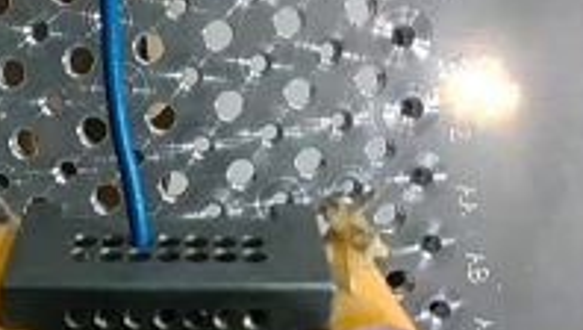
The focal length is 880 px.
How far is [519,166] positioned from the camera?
0.28m

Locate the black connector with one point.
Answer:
(163, 266)

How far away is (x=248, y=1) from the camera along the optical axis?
0.26 m

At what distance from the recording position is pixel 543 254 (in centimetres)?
28.4

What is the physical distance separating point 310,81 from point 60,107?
76mm

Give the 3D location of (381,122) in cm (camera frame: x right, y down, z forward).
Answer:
(2.7, -1.3, 27.4)

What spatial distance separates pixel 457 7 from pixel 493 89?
0.088 feet

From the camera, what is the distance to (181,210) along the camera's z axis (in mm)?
270

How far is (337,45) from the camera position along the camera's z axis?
26.9 centimetres

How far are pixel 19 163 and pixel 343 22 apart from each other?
0.11 meters

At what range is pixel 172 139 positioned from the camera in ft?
0.88

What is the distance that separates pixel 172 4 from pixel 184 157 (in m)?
0.04

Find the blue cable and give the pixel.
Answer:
(113, 30)

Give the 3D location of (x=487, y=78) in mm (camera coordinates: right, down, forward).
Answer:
(57, -25, 276)

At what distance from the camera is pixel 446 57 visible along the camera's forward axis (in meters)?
0.27

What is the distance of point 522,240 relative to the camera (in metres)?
0.28
